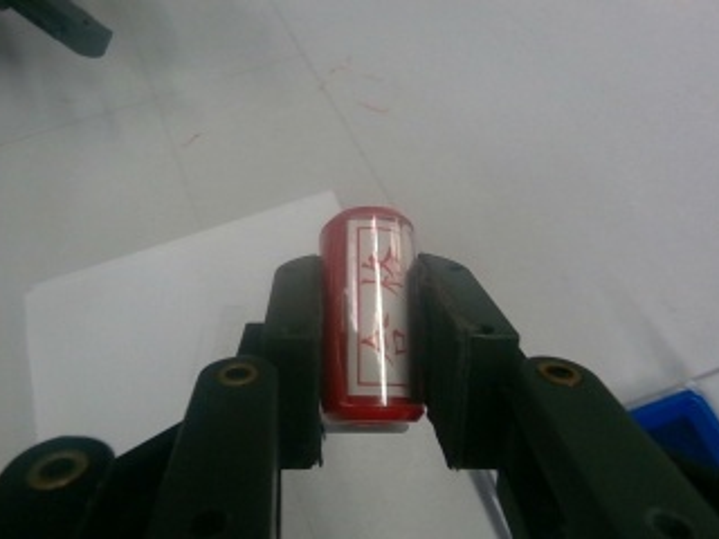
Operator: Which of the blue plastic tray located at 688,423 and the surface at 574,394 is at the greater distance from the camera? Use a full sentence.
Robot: For the blue plastic tray located at 688,423 versus the surface at 574,394, the deeper object is the blue plastic tray located at 688,423.
